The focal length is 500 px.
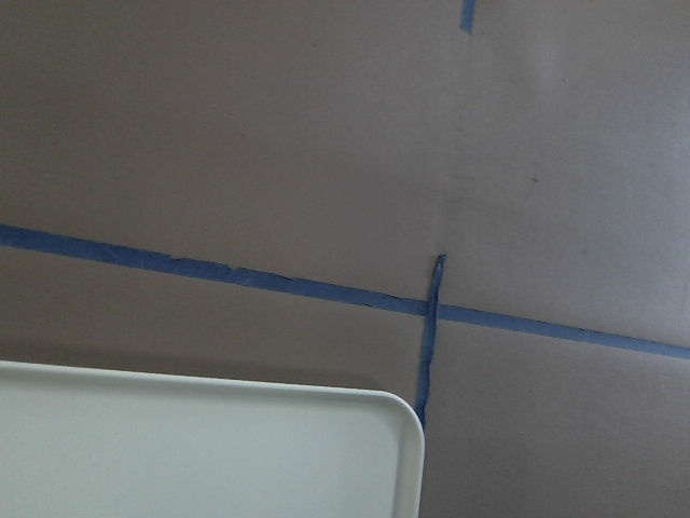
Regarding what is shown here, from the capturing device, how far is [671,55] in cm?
46.4

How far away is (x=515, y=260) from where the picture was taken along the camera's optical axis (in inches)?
14.40

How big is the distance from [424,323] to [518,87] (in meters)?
0.198

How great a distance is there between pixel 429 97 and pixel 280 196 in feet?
0.435

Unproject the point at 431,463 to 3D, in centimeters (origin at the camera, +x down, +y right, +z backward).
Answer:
(12.9, 5.5, -32.2)

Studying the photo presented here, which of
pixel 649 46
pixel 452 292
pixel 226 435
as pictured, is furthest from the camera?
pixel 649 46

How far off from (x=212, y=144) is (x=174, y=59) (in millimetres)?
51

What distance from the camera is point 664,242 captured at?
435 millimetres

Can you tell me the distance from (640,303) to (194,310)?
35.7 centimetres

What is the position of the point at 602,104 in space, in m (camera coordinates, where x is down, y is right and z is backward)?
(-0.132, 0.215, -0.419)

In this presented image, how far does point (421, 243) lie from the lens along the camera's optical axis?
1.098ft

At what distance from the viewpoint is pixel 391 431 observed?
30.8 centimetres

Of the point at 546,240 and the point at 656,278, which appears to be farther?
the point at 656,278

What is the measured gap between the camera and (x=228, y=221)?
0.285m

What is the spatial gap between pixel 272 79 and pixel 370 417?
0.213m

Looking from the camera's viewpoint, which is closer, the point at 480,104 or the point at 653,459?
the point at 480,104

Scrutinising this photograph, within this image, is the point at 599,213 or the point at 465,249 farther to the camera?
the point at 599,213

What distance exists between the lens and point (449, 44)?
0.360 m

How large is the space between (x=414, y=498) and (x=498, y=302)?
14.2cm

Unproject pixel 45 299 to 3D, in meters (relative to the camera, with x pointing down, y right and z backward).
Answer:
(0.018, -0.147, -0.245)

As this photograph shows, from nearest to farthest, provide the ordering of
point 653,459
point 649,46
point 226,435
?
1. point 226,435
2. point 653,459
3. point 649,46

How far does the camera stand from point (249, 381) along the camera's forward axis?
10.72 inches

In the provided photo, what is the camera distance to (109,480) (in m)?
0.246
